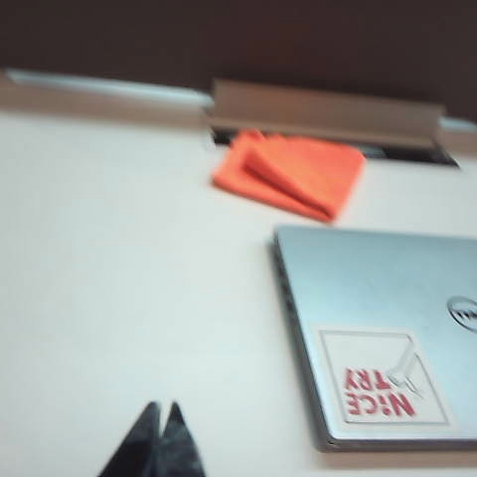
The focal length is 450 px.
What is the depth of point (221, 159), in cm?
60.0
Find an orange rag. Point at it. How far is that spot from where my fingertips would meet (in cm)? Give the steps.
Where the fingertips would meet: at (163, 420), depth: about 9.5 cm
Orange rag: at (305, 176), depth: about 55.7 cm
Ahead = object depth - fingertip depth = 55.7 - 9.5 = 46.2 cm
Right of the fingertips: about 13.1 cm
Down from the fingertips: about -11.6 cm
Total distance = sqrt(ahead^2 + right^2 + down^2) = sqrt(46.2^2 + 13.1^2 + (-11.6)^2) = 49.4 cm
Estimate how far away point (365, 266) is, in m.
0.44
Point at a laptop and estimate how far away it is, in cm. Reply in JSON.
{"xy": [402, 320], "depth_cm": 38.9}
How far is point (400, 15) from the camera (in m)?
0.65
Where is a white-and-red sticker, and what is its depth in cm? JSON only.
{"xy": [383, 382], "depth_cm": 33.7}
